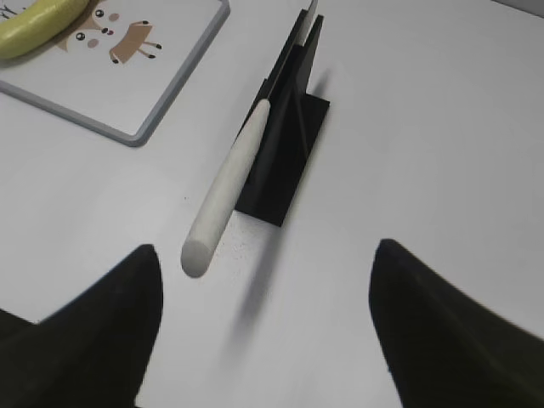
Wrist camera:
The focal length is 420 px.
lateral move to align with the handle near column 226, row 191: 24 millimeters to the left
the handle near column 226, row 191 z-depth: 256 millimeters
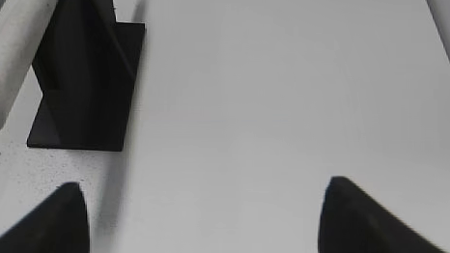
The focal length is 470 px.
lateral move to align with the black knife stand near column 90, row 48: 90 millimeters to the left
the black knife stand near column 90, row 48 z-depth: 385 millimeters
